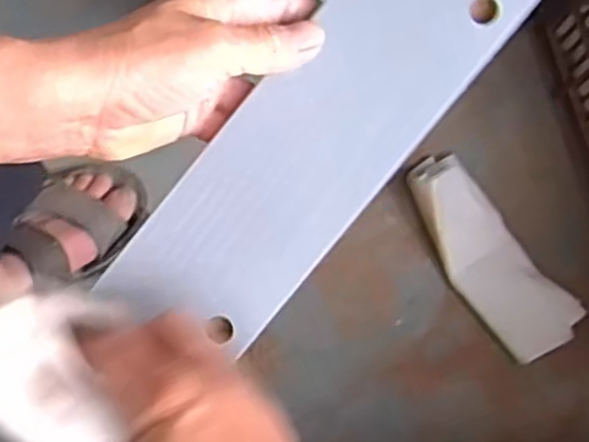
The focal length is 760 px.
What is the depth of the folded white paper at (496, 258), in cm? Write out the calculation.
Opposite edges: (409, 170), (561, 346)
True span ≈ 24.0 cm
Span in pixels = √((561 − 409)² + (346 − 170)²) = 233 px
Depth = focal length × true span ÷ span in pixels = 760 × 24.0 ÷ 233 = 78.3 cm
